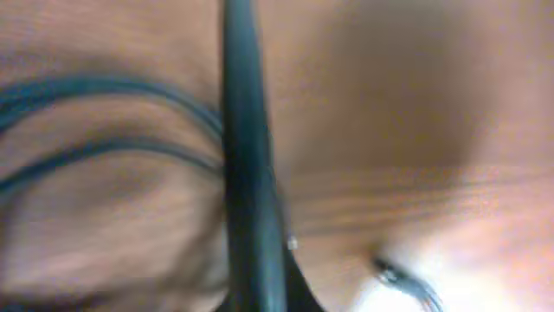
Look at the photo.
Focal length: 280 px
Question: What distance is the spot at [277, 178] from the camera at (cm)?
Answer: 15.1 cm from the camera.

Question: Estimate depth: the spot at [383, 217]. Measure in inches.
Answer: 7.3 in or so.

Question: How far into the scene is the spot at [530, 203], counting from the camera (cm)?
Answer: Roughly 28.3 cm from the viewpoint.

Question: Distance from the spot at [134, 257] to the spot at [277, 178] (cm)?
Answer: Looks like 7.5 cm.

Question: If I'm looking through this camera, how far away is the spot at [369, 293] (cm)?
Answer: Its depth is about 17.7 cm.

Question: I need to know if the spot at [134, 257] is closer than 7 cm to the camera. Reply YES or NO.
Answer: NO

